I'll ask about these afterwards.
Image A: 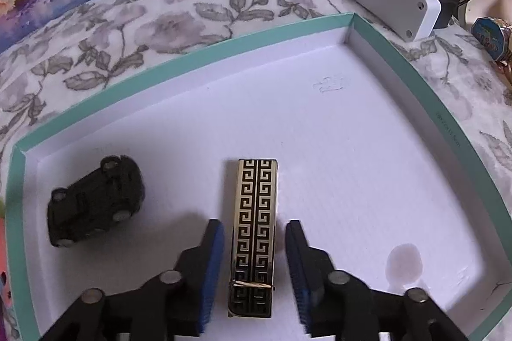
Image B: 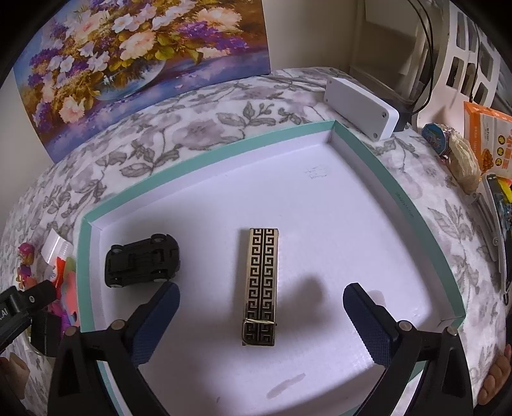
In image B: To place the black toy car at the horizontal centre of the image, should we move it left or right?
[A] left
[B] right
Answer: B
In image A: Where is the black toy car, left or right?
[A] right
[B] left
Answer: B
